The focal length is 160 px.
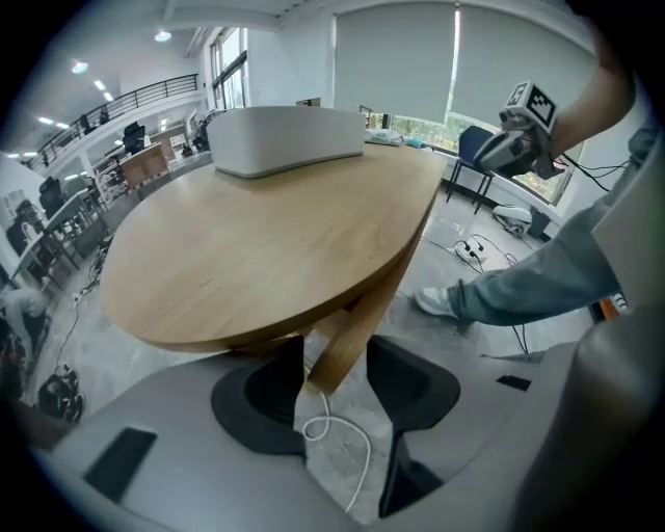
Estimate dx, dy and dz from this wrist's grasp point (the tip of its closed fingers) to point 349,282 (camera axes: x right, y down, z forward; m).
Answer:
(-0.001, -0.044, -0.040)

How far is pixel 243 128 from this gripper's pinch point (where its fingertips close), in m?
0.23

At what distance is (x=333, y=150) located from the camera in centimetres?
23.5

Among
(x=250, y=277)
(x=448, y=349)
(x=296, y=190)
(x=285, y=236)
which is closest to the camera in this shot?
(x=250, y=277)

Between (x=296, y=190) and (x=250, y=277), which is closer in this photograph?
(x=250, y=277)

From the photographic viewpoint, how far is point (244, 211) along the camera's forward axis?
0.371 ft

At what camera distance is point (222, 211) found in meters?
0.11

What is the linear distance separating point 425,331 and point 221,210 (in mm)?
635

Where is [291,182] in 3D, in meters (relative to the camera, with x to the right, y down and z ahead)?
(-0.046, -0.087, 0.159)

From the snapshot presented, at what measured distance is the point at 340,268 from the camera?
0.07 meters

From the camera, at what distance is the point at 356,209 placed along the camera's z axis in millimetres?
117

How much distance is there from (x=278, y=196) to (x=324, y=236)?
7.3cm

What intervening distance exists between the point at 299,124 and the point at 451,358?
0.72 m

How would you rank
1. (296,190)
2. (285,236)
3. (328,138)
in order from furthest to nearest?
(328,138) → (296,190) → (285,236)

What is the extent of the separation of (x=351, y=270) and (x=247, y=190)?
0.14 meters

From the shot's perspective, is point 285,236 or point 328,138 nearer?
point 285,236

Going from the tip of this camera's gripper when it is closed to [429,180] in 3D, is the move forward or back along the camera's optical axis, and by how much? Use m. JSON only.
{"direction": "forward", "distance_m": 0.090}

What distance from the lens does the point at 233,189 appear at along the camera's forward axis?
150 mm

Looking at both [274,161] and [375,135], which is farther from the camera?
[375,135]

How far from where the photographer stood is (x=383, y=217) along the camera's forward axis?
0.11 metres

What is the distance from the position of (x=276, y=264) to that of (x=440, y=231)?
1.16m

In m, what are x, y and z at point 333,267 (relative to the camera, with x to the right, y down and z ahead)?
(0.000, 0.003, 0.075)

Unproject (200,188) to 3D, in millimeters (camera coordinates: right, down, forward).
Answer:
(-183, -100, 166)

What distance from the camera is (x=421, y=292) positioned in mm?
536

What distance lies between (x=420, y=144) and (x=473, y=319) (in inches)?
67.07

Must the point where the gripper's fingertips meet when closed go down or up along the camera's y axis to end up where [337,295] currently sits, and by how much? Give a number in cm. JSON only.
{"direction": "up", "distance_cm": 3.9}

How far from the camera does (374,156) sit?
0.30 metres
